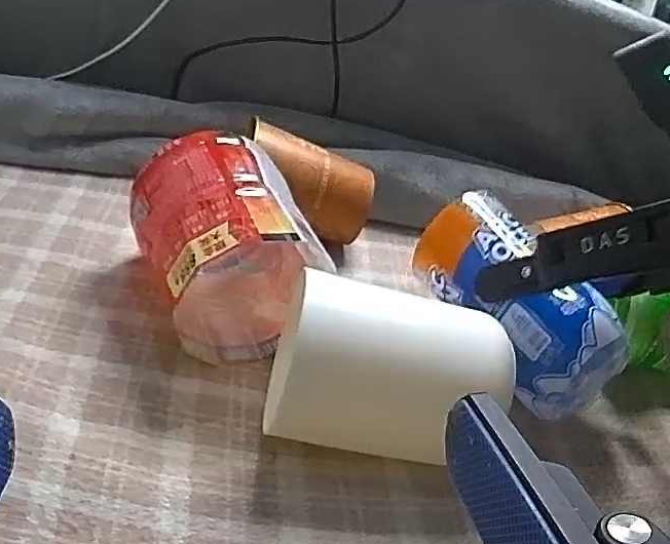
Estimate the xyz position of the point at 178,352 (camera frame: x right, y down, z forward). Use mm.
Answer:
(-76, 40, 303)

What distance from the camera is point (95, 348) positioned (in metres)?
0.29

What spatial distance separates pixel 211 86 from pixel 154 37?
57mm

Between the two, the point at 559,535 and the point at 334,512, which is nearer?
the point at 559,535

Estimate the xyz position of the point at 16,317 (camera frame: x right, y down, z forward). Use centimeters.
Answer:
(-15.7, 2.5, 28.7)

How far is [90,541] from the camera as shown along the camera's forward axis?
0.20m

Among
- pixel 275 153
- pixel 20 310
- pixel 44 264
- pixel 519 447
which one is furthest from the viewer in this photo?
pixel 275 153

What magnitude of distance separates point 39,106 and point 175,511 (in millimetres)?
302

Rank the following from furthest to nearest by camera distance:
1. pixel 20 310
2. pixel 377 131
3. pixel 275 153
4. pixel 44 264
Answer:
pixel 377 131
pixel 275 153
pixel 44 264
pixel 20 310

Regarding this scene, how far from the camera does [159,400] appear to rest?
275 millimetres

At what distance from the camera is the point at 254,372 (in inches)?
12.17

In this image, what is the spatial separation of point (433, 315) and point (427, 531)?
0.09 m

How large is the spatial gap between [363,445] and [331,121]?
0.28 m

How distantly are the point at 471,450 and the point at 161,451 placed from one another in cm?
17.6

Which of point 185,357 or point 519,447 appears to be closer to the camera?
point 519,447

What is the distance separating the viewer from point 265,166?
1.036 feet

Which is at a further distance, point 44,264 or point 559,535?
point 44,264

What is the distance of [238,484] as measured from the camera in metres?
0.25

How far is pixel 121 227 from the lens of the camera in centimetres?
37.6

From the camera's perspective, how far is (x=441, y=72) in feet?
1.51

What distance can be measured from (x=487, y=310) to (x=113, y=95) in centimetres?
29.0

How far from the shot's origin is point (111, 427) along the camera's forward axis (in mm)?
254

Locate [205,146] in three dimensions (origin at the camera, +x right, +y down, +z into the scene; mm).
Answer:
(-65, -63, 309)
